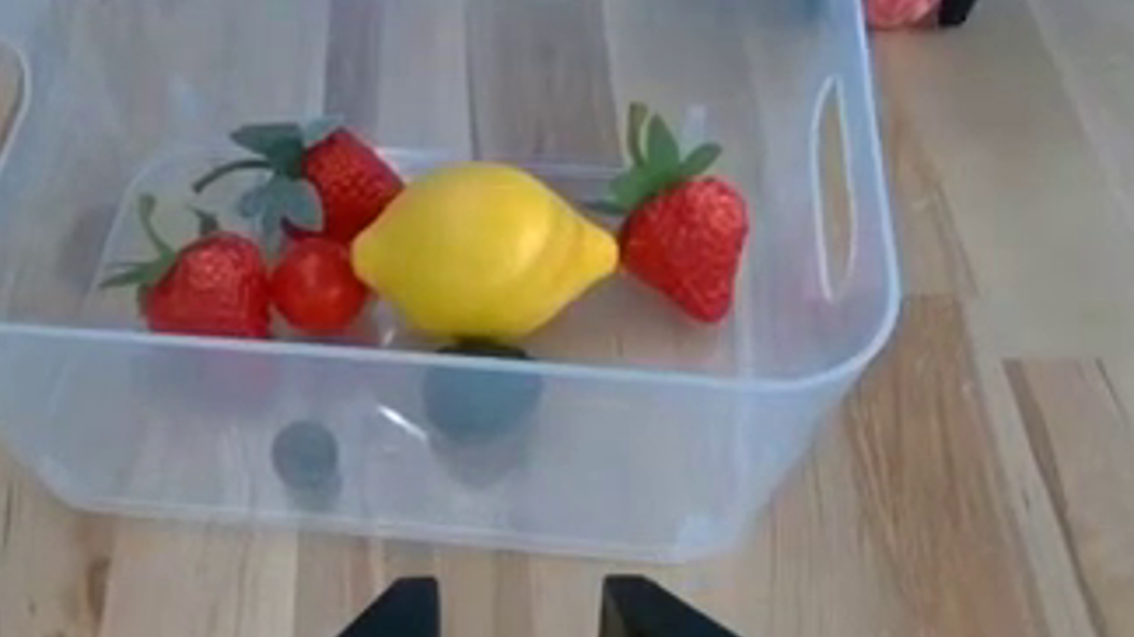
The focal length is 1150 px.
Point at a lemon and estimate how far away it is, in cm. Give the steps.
Pixel: (481, 243)
Endpoints: (409, 328), (548, 190)
Size in the image = √((548 - 409)² + (328 - 190)²) = 196 px
Real size ≈ 4.7 cm
Distance = focal length × real size / size in the image = 1150 × 4.7 / 196 = 27.6 cm
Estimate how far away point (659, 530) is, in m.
0.254
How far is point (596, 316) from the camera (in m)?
0.302
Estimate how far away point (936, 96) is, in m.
0.343
